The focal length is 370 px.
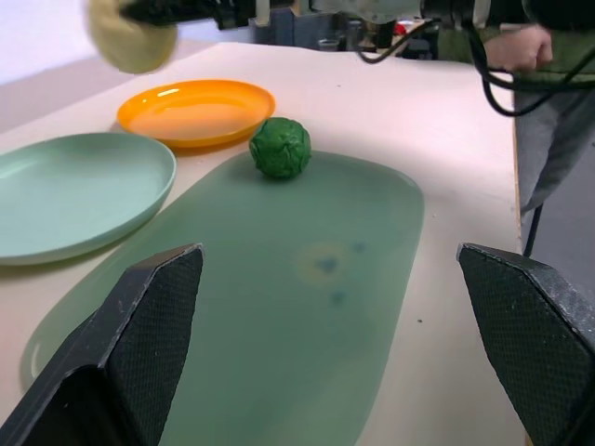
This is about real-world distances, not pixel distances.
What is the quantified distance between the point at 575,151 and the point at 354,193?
0.903 meters

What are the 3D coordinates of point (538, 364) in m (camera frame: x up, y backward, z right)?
(-0.027, -0.069, 0.046)

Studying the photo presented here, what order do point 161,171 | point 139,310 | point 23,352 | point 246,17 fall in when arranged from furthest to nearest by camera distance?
1. point 161,171
2. point 246,17
3. point 23,352
4. point 139,310

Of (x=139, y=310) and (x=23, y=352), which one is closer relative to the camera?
(x=139, y=310)

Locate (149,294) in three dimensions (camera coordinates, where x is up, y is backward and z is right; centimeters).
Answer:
(-1.3, -6.9, -2.8)

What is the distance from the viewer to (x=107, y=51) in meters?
0.306

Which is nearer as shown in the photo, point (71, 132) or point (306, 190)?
point (306, 190)

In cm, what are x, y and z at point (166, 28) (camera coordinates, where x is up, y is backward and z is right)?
(16.3, -30.2, -10.9)

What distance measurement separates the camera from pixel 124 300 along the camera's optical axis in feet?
0.217

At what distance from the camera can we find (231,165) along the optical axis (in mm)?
373

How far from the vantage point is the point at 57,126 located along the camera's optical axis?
46.4 centimetres

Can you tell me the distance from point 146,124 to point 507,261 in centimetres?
45.6

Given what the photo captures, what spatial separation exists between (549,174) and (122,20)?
3.484ft

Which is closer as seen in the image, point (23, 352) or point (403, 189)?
point (23, 352)

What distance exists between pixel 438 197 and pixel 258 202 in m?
0.162

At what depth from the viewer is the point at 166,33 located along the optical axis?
0.309m

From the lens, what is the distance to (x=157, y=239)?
286 mm

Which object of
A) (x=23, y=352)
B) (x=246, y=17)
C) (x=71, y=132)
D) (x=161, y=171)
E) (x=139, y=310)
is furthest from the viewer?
(x=71, y=132)

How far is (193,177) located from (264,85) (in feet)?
0.916

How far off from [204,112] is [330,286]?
1.095ft

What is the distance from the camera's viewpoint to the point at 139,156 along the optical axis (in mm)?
371

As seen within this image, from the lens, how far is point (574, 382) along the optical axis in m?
0.060

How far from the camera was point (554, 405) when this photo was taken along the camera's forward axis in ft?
0.213
